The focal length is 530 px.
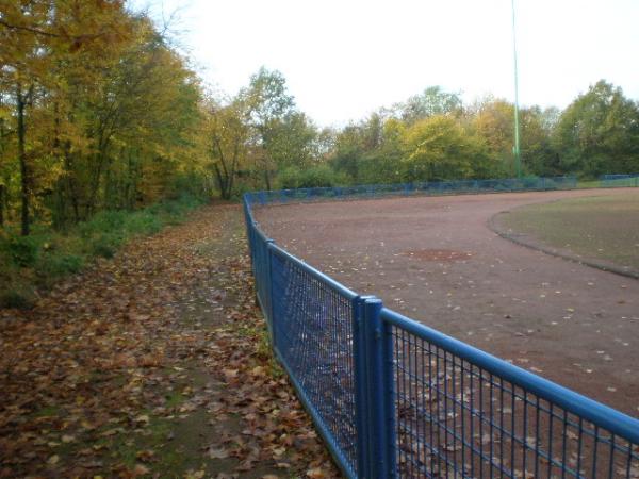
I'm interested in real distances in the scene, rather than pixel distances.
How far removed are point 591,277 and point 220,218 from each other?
23200 millimetres

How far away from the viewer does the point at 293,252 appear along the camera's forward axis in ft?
50.8

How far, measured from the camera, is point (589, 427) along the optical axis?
12.8ft

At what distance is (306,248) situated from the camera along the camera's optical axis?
648 inches

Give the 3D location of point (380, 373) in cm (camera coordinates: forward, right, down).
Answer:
(284, 33, 72)

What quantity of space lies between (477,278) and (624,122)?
7107cm

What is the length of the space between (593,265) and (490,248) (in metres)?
3.66

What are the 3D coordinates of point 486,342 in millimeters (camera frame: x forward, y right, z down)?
(6641, 2106, 1299)

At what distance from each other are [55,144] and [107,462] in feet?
52.9

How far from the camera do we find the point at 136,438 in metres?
4.46

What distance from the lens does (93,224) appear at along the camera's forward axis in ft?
63.3

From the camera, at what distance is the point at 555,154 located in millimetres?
69875

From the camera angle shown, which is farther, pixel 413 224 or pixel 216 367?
pixel 413 224

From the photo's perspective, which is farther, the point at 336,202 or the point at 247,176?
the point at 247,176

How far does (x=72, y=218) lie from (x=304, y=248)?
1182 cm

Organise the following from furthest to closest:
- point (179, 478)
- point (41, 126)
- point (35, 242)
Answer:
point (41, 126) → point (35, 242) → point (179, 478)

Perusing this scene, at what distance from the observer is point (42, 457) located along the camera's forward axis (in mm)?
4152

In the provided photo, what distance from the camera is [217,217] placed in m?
31.7

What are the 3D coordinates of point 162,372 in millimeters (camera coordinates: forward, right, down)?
(6098, -1823, 1539)

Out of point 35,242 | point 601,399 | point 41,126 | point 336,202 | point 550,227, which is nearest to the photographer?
point 601,399

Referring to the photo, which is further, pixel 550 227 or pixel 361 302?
pixel 550 227

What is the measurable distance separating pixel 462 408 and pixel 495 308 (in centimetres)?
653

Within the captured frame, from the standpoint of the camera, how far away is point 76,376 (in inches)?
235
